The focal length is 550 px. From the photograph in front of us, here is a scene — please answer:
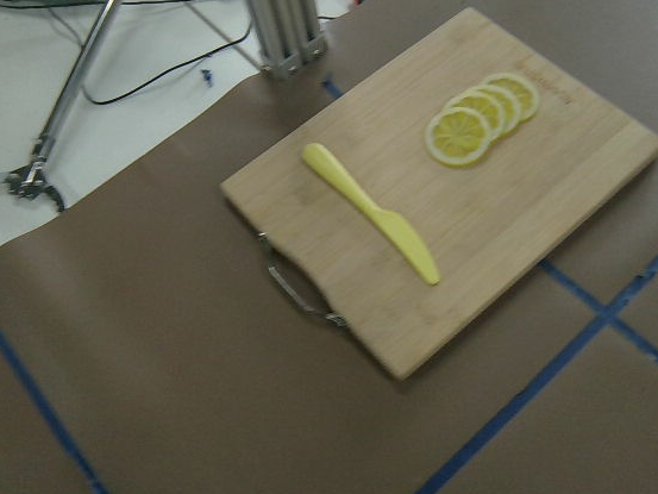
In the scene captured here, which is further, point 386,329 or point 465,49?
point 465,49

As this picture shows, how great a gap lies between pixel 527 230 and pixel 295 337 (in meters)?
0.216

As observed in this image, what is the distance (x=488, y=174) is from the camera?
19.36 inches

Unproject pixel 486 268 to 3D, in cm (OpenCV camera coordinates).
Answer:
(13.0, 1.8, 45.4)

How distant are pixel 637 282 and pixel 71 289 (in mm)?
490

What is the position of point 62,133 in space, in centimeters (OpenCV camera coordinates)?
(-40.3, -17.1, 85.6)

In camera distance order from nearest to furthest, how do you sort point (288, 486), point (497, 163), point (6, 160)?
point (288, 486), point (497, 163), point (6, 160)

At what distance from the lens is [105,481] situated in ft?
1.409

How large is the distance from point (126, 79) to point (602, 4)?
67.9 centimetres

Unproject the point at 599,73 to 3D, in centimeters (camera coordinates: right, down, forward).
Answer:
(26.8, -17.3, 54.6)

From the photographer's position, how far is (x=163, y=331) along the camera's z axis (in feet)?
1.567

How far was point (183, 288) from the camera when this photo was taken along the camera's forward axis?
49.3 centimetres

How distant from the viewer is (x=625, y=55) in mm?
552

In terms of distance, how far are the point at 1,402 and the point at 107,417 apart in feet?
0.314

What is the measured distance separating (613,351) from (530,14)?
36.6 centimetres

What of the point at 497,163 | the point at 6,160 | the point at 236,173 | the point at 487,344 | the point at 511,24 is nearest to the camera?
the point at 487,344

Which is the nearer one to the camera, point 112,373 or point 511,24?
point 112,373

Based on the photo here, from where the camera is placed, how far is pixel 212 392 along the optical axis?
45.0 cm

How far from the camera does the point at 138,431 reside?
1.454 ft

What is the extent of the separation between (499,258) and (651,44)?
300 mm

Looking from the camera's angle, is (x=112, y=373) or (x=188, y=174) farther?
(x=188, y=174)

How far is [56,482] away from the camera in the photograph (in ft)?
1.423

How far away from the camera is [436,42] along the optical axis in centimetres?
56.4
